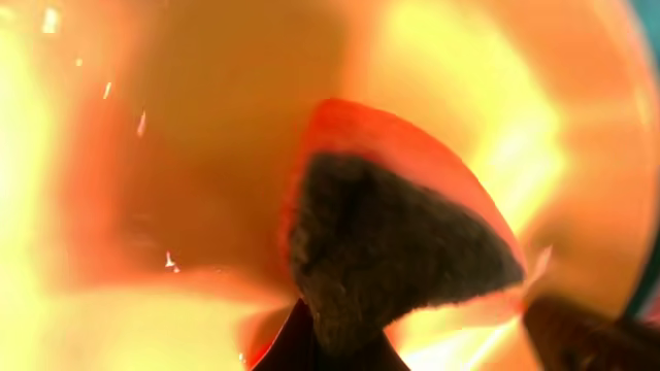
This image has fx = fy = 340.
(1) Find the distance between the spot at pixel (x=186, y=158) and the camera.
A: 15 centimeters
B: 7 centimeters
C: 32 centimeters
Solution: B
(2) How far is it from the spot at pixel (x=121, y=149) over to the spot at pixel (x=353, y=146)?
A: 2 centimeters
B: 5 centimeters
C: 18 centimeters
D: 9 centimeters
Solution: B
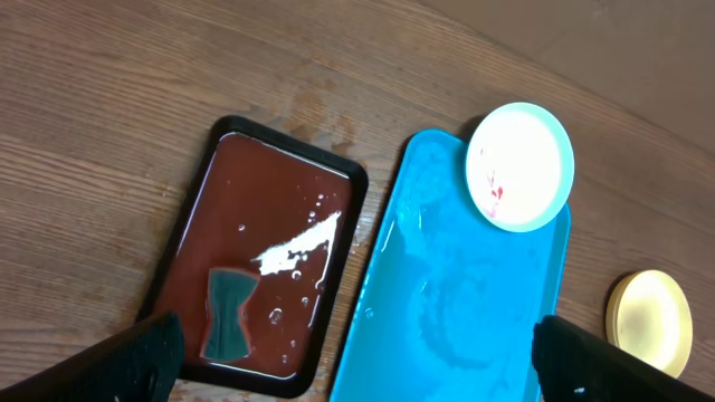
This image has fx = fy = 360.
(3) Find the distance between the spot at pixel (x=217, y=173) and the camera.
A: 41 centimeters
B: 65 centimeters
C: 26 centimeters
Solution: A
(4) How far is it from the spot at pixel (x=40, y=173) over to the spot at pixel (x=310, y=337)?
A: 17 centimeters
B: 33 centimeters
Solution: B
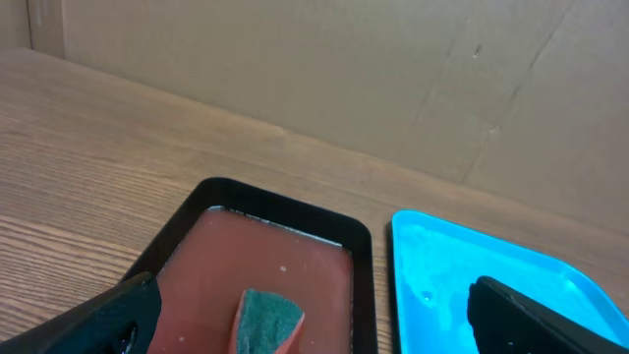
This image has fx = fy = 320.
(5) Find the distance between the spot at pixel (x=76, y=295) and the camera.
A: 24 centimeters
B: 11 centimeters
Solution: A
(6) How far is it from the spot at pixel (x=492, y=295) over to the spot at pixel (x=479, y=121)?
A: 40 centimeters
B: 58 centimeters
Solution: B
